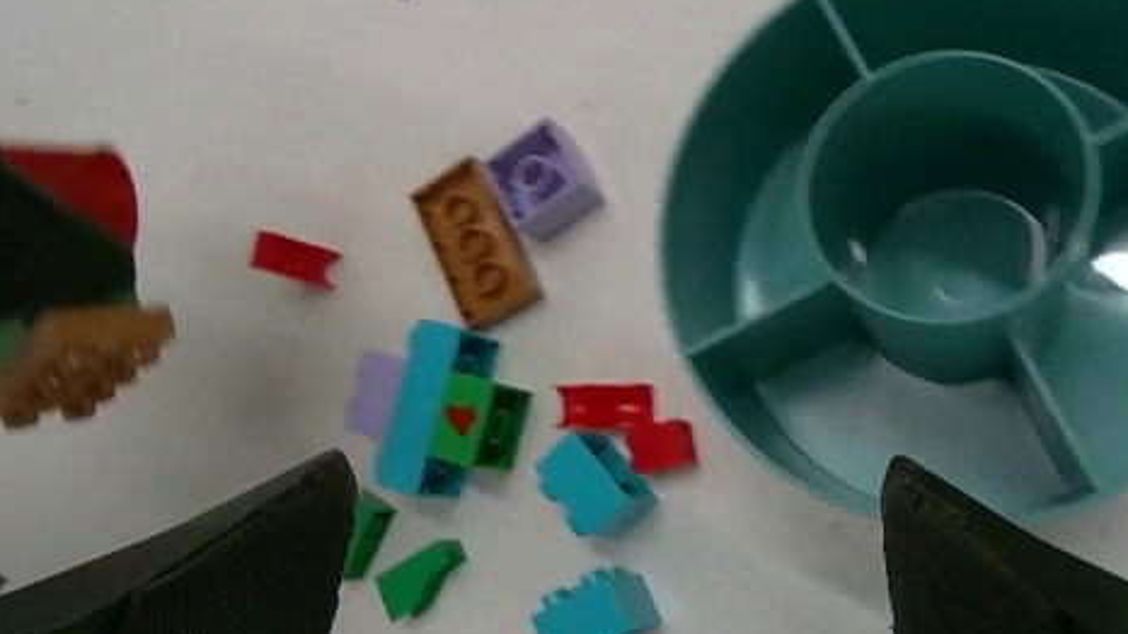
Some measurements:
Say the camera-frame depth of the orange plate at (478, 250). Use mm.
370
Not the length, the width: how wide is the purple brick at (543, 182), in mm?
37
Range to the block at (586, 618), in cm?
31.4
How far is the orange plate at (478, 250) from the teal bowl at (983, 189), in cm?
18.8
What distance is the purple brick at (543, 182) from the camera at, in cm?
35.4
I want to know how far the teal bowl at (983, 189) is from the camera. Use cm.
29.0
